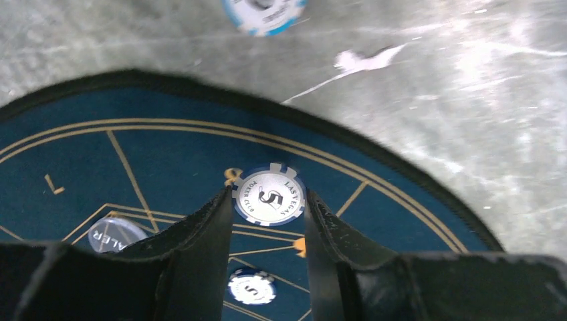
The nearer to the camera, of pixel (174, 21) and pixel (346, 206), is pixel (174, 21).
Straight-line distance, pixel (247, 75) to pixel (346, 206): 107 mm.
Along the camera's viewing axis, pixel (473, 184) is 184 mm out.
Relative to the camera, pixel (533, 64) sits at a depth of 147 mm.
